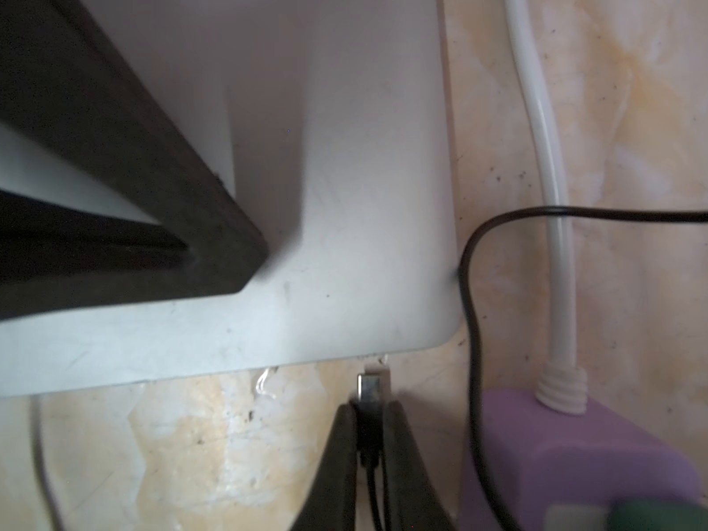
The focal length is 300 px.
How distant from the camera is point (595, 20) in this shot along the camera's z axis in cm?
10.2

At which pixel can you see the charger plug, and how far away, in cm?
(370,390), 9.7 cm

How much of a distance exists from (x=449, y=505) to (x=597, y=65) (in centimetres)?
15.4

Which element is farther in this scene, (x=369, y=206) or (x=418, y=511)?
(x=369, y=206)

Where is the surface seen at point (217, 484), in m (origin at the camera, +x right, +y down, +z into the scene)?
(-0.044, 0.066, 0.100)

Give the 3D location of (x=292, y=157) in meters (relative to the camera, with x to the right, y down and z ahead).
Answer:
(-0.018, -0.030, 0.088)

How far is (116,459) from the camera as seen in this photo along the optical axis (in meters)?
0.099

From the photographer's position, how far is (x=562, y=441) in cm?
7.3

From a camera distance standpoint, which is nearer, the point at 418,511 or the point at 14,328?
the point at 418,511

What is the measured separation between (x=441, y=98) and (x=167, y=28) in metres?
0.083

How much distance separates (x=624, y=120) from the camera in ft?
0.336

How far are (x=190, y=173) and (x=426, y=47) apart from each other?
75 millimetres

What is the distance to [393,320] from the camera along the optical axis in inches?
3.51

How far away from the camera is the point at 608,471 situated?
7.1cm

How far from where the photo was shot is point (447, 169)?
8.7cm

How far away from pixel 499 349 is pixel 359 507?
68mm

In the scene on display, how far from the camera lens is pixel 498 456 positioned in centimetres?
8.0
